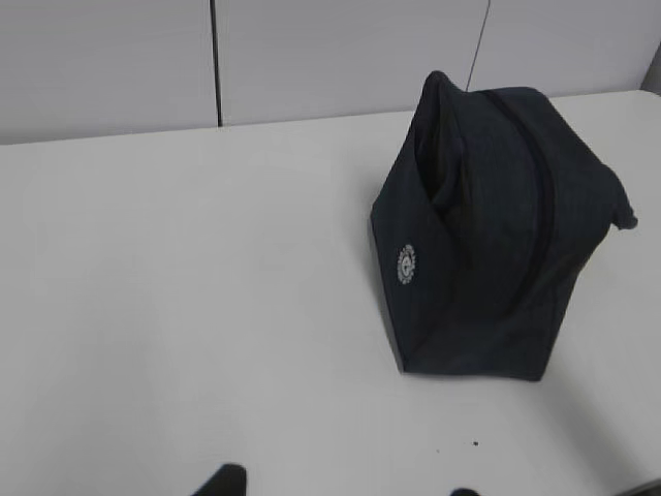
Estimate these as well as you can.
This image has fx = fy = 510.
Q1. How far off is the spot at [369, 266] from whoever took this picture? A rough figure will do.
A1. 0.43 m

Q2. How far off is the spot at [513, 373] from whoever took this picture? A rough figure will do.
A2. 0.37 m

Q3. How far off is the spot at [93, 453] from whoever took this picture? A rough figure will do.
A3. 0.31 m

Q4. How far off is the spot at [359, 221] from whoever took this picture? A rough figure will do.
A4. 0.46 m

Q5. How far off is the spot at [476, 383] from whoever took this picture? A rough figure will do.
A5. 0.36 m

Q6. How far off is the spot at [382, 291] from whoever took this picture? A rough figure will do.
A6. 0.41 m

